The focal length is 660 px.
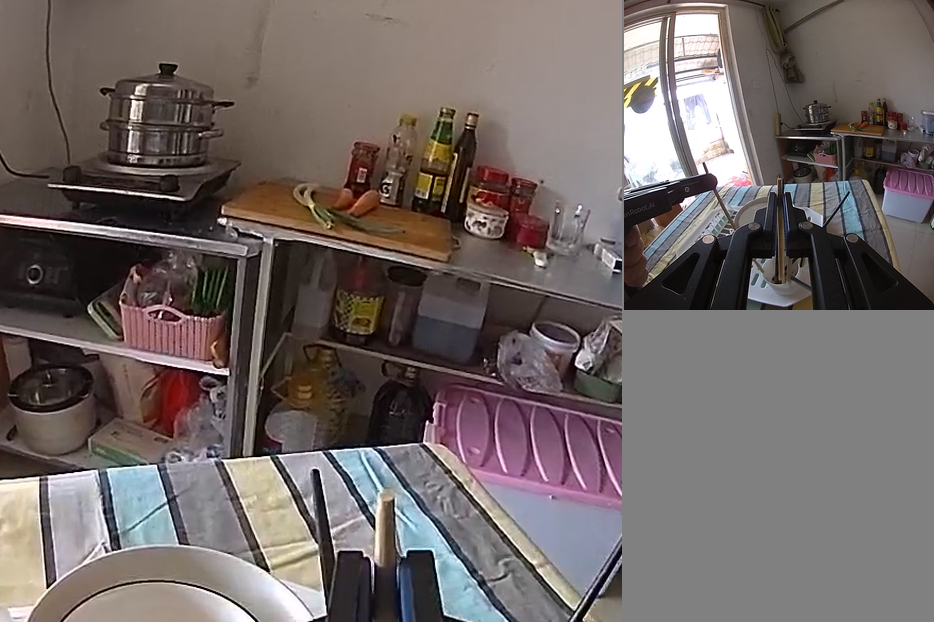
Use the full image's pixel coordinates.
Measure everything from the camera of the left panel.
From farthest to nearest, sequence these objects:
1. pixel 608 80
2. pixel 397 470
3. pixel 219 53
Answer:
pixel 219 53
pixel 608 80
pixel 397 470

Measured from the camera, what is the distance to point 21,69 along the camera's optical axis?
55.44 inches

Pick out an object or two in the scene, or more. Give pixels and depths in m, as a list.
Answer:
- striped desk [205, 497]: 0.508 m

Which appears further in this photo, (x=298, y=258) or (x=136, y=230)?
(x=298, y=258)

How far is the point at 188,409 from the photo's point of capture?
1.570 metres

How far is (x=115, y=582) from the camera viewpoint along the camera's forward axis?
1.042 feet

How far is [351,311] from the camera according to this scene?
1.566 meters

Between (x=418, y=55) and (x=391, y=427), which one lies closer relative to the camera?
(x=418, y=55)

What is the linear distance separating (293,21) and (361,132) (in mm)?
339

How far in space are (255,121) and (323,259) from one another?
0.409 metres

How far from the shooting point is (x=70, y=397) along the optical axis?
153.5 cm

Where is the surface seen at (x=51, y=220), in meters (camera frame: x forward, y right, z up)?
(1.251, -0.528, 0.194)

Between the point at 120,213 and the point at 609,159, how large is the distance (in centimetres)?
114.2

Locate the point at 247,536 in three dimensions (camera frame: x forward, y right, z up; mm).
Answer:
(474, -51, -169)

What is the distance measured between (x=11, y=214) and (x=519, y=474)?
1.191 metres

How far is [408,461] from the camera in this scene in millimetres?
597

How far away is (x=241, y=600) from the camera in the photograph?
1.045 ft

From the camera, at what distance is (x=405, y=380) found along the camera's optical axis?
5.431ft
